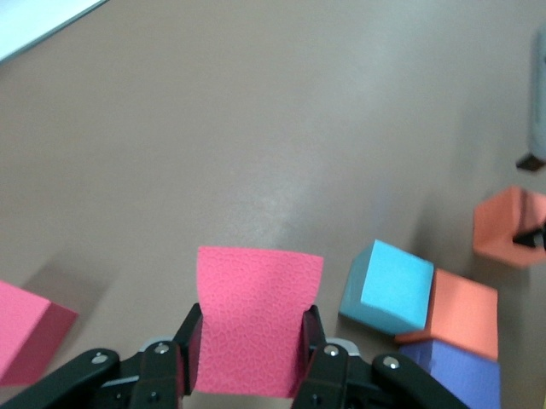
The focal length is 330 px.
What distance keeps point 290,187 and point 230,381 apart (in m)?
0.271

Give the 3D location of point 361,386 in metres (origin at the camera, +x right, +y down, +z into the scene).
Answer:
(0.028, 0.057, 0.105)

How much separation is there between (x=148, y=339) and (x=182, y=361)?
0.669 ft

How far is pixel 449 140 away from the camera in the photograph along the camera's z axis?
1.495 feet

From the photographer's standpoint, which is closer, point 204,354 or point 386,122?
point 204,354

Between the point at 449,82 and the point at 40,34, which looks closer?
the point at 40,34

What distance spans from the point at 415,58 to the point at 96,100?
46.9 centimetres

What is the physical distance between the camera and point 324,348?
0.386 ft

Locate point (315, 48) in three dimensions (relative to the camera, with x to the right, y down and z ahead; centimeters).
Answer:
(6.0, -24.2, 49.6)

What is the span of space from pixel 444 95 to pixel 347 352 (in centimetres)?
49.4

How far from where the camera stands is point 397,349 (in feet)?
1.064

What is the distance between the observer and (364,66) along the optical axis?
49.4 cm

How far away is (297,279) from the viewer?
0.149 metres

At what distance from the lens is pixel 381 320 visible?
0.302 metres

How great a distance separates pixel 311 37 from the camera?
50.6cm

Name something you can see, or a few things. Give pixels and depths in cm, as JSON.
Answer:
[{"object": "pink block", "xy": [254, 319], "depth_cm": 14.3}]

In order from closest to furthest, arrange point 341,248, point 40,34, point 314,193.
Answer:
1. point 341,248
2. point 314,193
3. point 40,34

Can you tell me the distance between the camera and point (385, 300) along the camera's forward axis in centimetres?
28.2
